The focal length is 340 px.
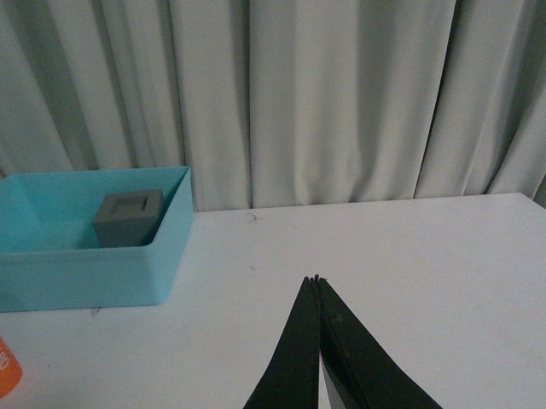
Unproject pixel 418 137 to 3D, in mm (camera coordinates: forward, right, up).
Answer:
(599, 257, 126)

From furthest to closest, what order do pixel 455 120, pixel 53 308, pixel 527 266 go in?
1. pixel 455 120
2. pixel 527 266
3. pixel 53 308

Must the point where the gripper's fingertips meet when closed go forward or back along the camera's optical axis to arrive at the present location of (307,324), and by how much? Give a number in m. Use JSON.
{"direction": "back", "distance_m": 0.023}

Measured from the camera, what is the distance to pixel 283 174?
0.637 m

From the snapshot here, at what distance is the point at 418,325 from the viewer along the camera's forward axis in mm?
420

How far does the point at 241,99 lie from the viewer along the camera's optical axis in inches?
22.42

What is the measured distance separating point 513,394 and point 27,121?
0.752 metres

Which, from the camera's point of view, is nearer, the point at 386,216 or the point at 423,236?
the point at 423,236

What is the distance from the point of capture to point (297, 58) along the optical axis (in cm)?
52.0

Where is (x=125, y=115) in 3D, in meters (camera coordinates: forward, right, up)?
(0.569, -0.249, 0.157)

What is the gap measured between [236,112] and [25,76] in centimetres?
32.4

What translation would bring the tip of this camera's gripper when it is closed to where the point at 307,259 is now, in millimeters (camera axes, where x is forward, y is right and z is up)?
(435, 46, -58)

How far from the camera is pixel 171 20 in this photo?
1.598 ft

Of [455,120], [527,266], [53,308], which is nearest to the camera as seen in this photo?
[53,308]

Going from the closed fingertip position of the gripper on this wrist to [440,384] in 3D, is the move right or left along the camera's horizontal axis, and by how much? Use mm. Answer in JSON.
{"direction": "right", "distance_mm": 167}

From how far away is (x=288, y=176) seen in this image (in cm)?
64.0

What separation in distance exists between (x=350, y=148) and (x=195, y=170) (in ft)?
0.934

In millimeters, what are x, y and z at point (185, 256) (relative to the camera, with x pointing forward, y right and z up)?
(548, -142, -77)

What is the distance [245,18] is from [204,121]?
6.70 inches

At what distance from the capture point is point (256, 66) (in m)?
0.525

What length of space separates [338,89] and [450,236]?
31.3 cm

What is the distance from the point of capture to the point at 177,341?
40.7 centimetres

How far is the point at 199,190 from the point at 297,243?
0.211 m

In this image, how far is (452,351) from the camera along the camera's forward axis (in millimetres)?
387

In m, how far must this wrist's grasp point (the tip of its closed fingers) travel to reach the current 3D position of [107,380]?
0.364

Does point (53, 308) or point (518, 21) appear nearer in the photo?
point (53, 308)

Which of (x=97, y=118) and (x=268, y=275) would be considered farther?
(x=97, y=118)
